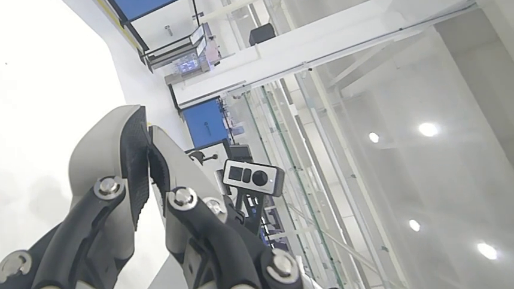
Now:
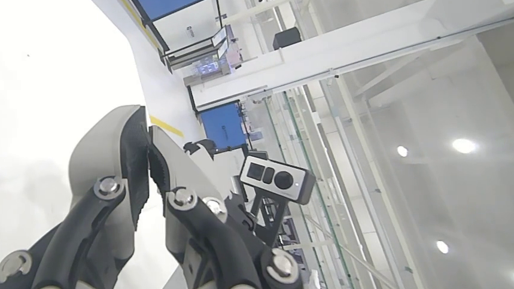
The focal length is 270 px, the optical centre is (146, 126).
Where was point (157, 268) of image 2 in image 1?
[149, 265]
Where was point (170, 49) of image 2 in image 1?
[149, 48]
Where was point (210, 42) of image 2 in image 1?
[189, 40]
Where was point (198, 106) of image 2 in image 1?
[180, 104]
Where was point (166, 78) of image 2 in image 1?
[147, 77]
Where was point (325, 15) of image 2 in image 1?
[296, 10]
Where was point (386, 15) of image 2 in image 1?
[352, 9]
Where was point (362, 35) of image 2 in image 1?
[331, 29]
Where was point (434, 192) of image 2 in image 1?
[405, 175]
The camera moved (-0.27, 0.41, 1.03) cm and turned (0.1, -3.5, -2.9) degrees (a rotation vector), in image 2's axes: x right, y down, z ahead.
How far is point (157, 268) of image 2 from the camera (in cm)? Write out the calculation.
In image 1: (149, 265)
Lens distortion: small
With the camera's turn undone = (149, 265) rotated by (-0.1, 3.5, 2.9) degrees = (158, 266)
Parallax in y = 266 - 268 = -2 px, too small to triangulate
Estimated depth ≈ 48.6 cm
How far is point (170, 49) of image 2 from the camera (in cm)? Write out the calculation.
In image 1: (149, 48)
Lens distortion: small
With the camera's turn undone = (149, 48) rotated by (-0.1, 3.5, 2.9) degrees = (169, 49)
Parallax in x = 169 - 170 = -1 px, too small to triangulate
Estimated depth ≈ 380.9 cm
